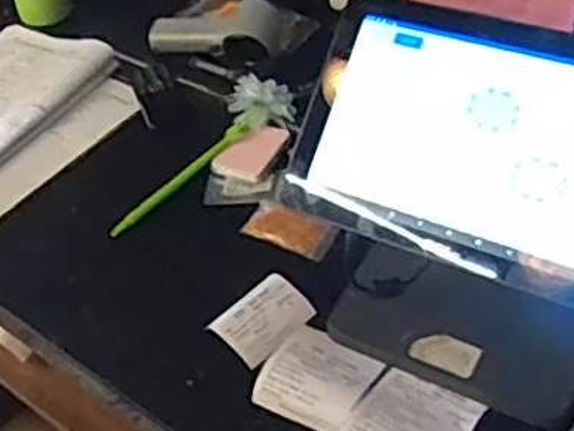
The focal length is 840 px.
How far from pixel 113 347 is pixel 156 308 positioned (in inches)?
2.14

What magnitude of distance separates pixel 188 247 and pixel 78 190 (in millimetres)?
145

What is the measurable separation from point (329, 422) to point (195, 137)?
374mm

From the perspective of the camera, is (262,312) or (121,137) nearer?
(262,312)

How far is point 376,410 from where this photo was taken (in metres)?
0.635

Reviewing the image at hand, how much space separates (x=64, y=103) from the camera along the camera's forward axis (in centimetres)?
93.9

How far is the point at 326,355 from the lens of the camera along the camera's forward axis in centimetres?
67.9

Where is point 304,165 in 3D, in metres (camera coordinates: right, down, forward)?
(0.012, -0.036, 0.604)

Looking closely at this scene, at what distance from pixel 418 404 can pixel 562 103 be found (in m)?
0.252

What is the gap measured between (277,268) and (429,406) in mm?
195

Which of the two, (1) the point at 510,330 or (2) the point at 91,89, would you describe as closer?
(1) the point at 510,330

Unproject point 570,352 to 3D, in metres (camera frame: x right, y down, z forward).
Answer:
(0.206, 0.100, 0.625)

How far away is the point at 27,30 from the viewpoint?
1.055m

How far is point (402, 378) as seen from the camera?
0.668m

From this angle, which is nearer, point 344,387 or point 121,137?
point 344,387

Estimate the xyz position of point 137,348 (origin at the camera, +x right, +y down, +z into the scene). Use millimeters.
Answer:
(-129, 114, 719)

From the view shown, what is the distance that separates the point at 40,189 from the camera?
0.861 m

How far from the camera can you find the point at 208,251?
79.7 centimetres

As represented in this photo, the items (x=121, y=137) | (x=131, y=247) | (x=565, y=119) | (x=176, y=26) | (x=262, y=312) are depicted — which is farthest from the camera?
(x=176, y=26)

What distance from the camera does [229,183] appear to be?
842 mm

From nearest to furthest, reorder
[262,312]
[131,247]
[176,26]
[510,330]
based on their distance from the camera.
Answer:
[510,330]
[262,312]
[131,247]
[176,26]

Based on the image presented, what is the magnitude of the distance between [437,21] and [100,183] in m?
0.423

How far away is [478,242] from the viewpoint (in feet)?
1.818
